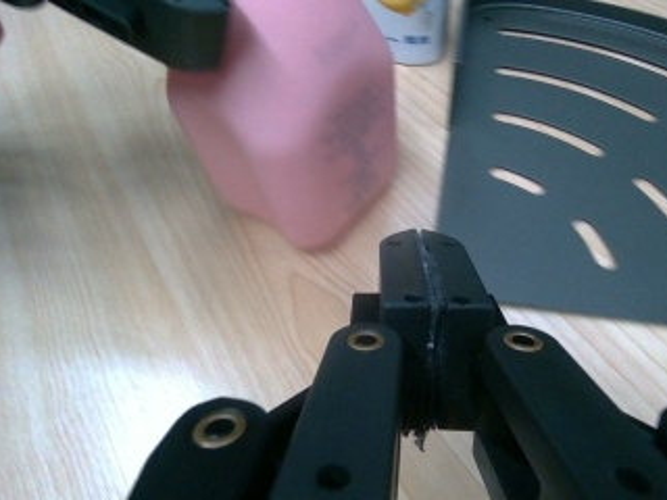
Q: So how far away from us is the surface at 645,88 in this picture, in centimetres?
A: Approx. 23.1 centimetres
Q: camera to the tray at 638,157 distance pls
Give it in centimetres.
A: Approx. 20.4 centimetres
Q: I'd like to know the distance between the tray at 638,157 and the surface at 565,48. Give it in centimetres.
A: Approx. 9.3 centimetres
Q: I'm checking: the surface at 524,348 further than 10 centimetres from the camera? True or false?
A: False
